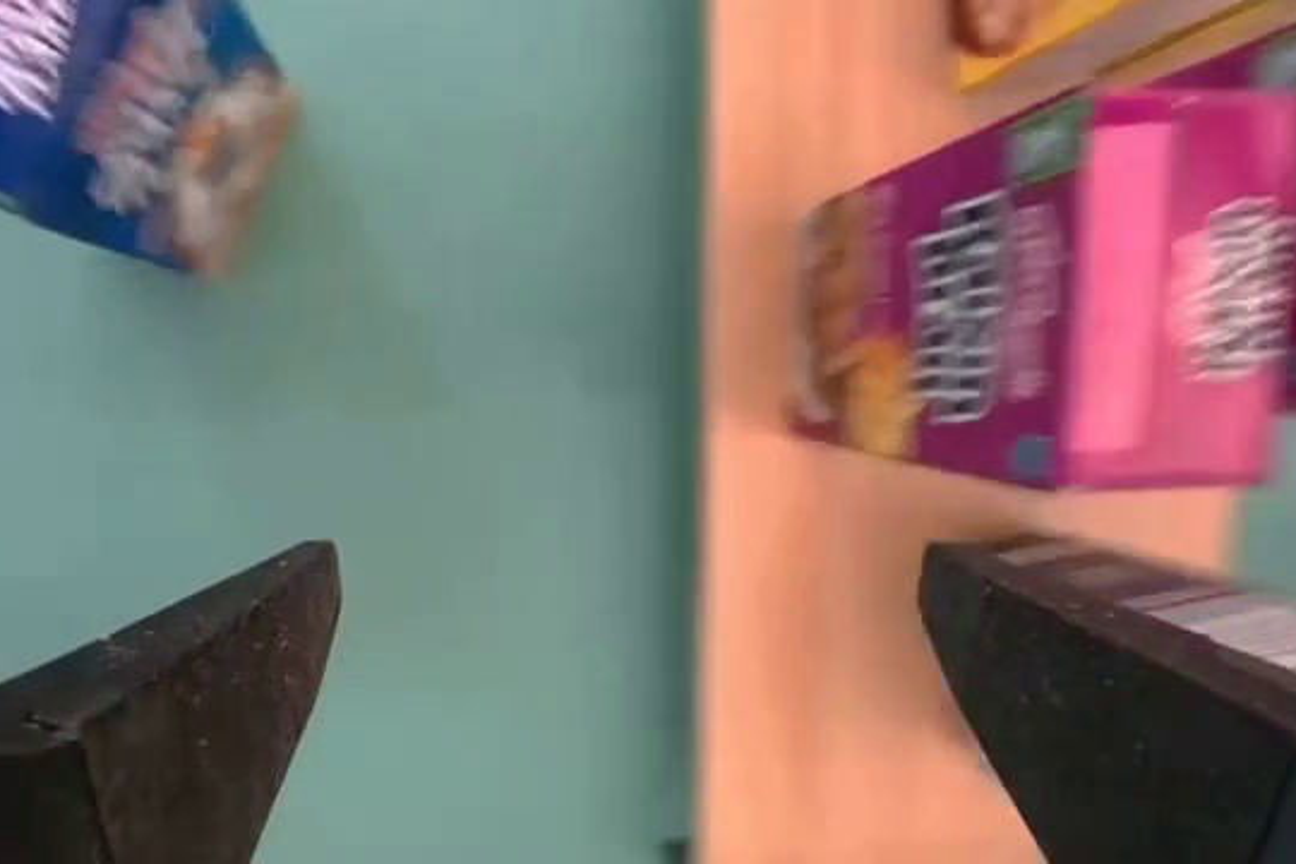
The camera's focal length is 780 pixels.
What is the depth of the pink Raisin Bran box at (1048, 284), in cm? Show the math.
True span ≈ 7.0 cm
Edge pixels: (1042, 486), (1054, 102)
Span in pixels = √((1054 − 1042)² + (486 − 102)²) = 384 px
Distance = focal length × true span / span in pixels = 780 × 7.0 / 384 = 14.2 cm
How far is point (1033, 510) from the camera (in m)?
0.279
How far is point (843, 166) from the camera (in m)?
0.249
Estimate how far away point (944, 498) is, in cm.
26.9
